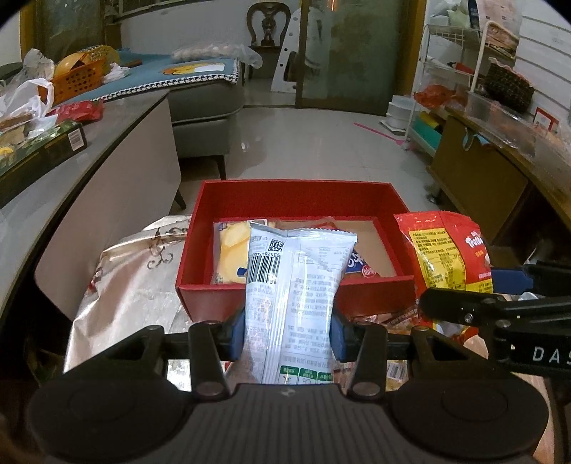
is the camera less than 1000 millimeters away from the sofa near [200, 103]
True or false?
true
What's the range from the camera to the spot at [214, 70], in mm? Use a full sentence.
From the lens, the spot at [214, 70] is about 653 millimeters away.
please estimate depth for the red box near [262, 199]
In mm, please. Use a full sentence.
The estimated depth of the red box near [262, 199] from the camera is 380 millimeters.
